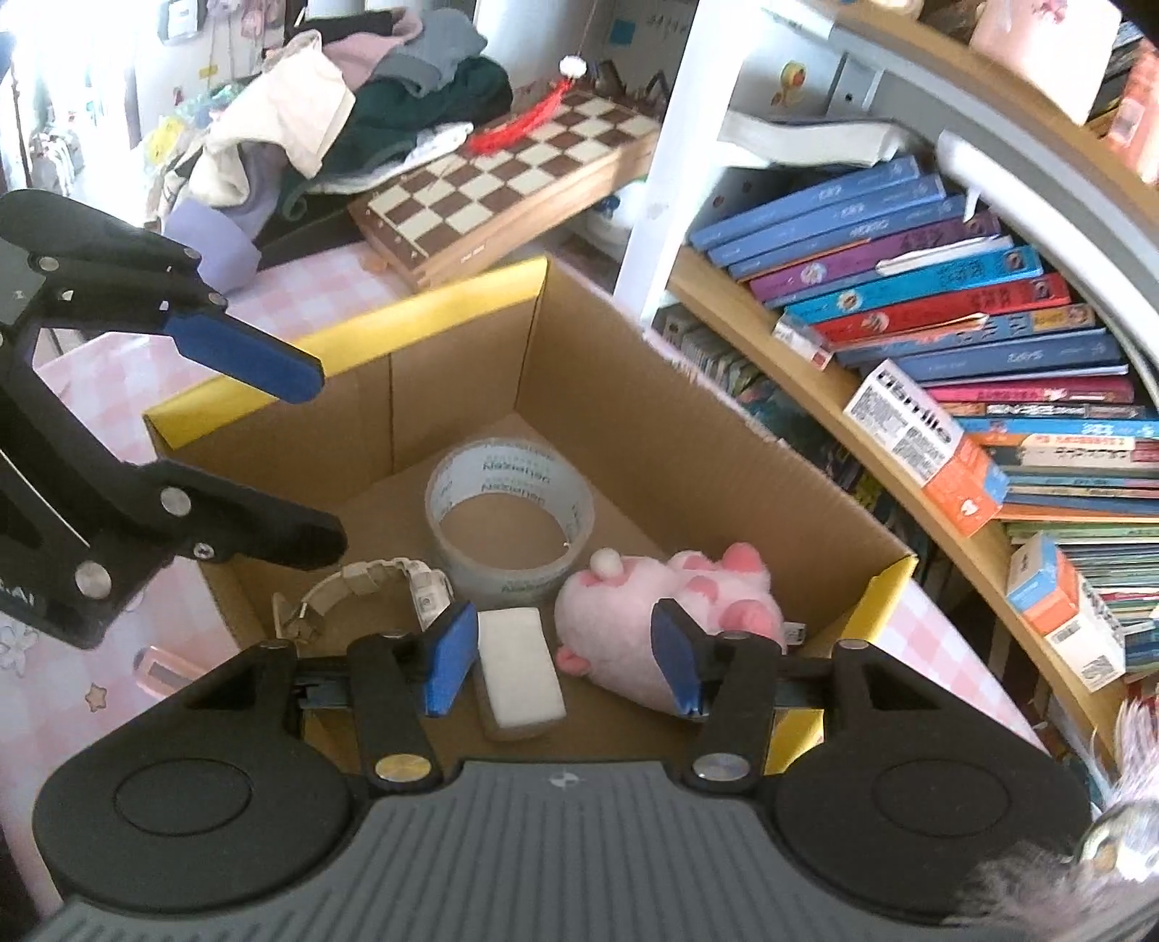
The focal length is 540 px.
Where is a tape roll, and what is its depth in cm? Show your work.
Location: (533, 472)
Endpoints: (483, 439), (543, 599)
Size in the image = sqrt((543 - 483)^2 + (599 - 439)^2) = 171 px
Physical size ≈ 8.8 cm
Distance from the camera = focal length * physical size / size in the image = 540 * 8.8 / 171 = 27.8 cm
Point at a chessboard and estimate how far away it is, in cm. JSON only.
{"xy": [444, 220], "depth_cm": 39.7}
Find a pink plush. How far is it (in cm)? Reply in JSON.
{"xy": [605, 603], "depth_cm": 22.7}
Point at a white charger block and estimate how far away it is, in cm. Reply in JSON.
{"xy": [516, 685], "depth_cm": 21.0}
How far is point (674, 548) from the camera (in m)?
0.30
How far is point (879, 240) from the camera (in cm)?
34.4
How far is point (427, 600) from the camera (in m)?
0.22
